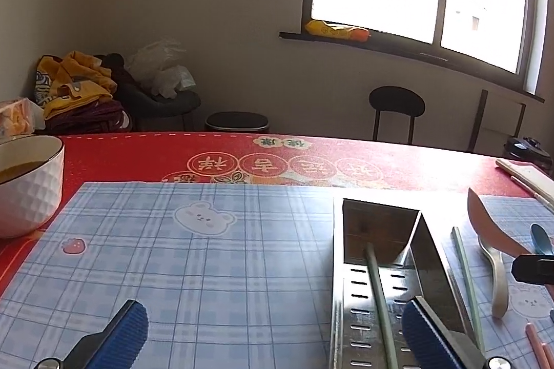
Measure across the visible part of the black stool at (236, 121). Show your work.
True size ~ 22.8 cm
Edge pixels: (205, 121), (268, 122)
Size in pixels = sqrt((268 - 205)**2 + (122 - 121)**2) = 63 px
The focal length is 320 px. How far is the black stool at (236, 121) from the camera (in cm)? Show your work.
Distance from the camera = focal length * true size / size in pixels = 320 * 22.8 / 63 = 115.8 cm
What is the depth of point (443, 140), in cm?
136.2
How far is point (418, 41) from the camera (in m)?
1.23
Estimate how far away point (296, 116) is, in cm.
125.1
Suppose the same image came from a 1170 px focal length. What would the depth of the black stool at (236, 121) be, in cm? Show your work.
Distance from the camera = focal length * true size / size in pixels = 1170 * 22.8 / 63 = 423.4 cm
